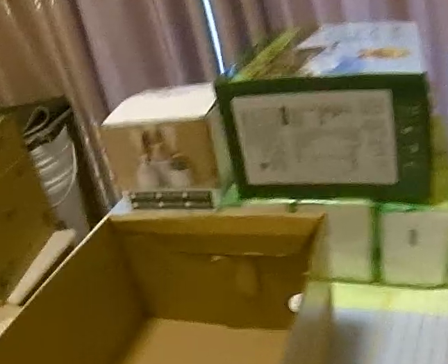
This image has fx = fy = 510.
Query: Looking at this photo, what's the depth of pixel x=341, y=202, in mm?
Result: about 504 millimeters
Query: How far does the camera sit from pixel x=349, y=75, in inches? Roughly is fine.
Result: about 18 inches
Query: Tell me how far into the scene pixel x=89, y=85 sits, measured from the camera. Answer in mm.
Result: about 1674 millimeters
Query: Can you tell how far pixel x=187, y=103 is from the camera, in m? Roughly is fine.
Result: about 0.59 meters
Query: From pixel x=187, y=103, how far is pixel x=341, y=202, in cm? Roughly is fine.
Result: about 21 centimeters
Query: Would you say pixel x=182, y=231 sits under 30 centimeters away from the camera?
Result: no
